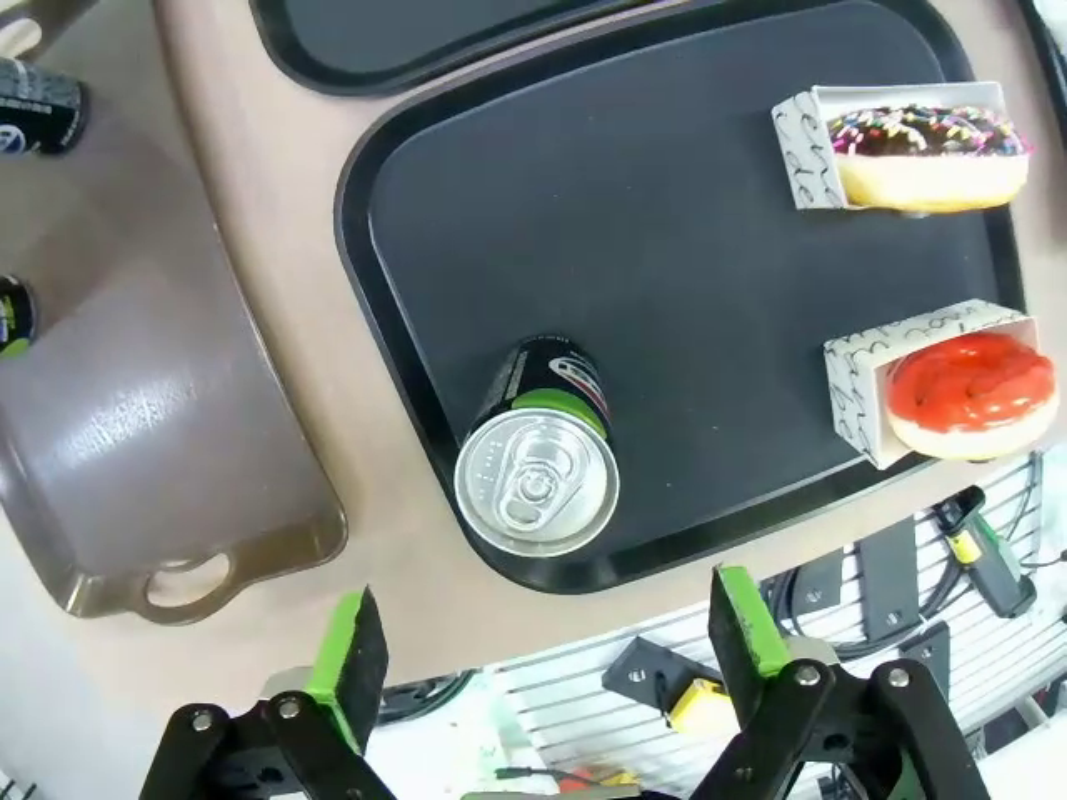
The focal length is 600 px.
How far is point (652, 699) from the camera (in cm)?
54.2
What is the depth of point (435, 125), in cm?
25.6
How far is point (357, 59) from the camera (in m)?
0.242
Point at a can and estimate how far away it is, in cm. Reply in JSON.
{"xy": [536, 465], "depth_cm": 19.1}
